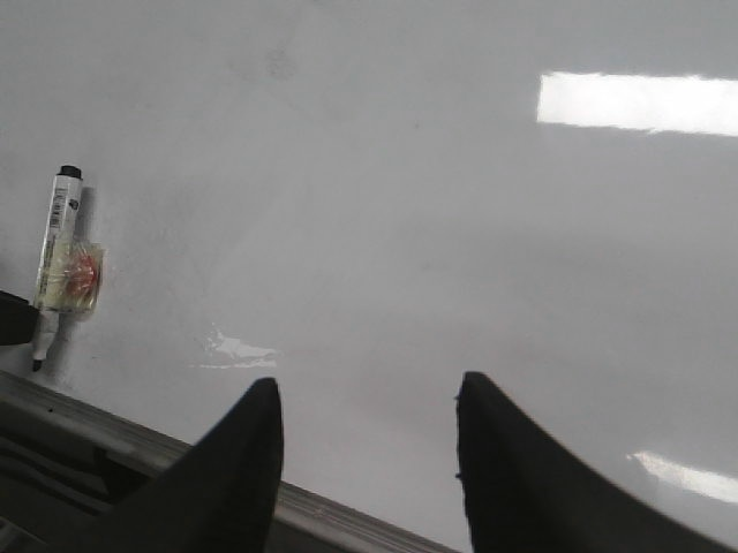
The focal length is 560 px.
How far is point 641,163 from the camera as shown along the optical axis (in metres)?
0.27

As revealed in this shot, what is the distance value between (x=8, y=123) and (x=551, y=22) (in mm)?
386

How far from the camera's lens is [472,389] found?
0.11m

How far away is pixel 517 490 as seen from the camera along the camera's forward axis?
3.13 inches

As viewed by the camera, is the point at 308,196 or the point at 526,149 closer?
the point at 526,149

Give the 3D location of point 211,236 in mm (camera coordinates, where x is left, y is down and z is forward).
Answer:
(101, -17, 353)

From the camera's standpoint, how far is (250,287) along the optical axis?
0.34 m

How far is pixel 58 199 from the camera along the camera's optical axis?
366 millimetres

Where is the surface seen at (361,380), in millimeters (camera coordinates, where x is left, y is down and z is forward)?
(7, 64, 312)

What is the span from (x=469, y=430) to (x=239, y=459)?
0.144 ft

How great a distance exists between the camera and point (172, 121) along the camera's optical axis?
1.213 feet

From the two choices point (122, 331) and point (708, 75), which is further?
point (122, 331)

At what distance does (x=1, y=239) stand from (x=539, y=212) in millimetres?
371

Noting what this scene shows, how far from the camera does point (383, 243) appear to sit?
0.31 metres

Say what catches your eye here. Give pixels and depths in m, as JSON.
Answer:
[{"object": "marker", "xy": [52, 259], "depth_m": 0.358}, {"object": "board", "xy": [404, 207], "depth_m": 0.306}]

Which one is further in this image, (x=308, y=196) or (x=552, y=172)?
(x=308, y=196)

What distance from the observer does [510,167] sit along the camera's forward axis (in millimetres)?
288

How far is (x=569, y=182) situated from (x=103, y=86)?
31.7 cm
